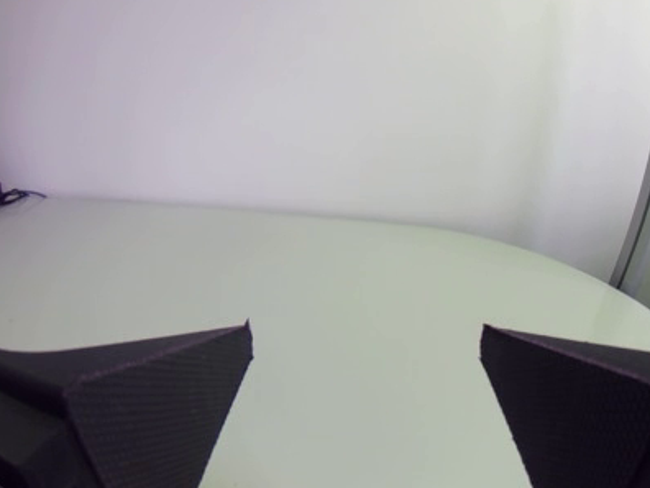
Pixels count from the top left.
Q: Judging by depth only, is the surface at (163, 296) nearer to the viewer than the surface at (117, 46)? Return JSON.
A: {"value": true}
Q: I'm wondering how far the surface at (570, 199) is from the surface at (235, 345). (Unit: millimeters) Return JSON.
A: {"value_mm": 863}
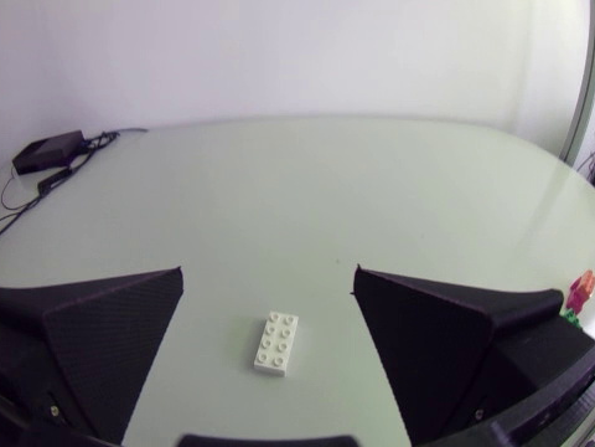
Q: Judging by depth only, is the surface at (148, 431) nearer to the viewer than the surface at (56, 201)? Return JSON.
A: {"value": true}
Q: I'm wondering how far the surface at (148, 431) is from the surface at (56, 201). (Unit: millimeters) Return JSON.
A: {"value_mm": 519}
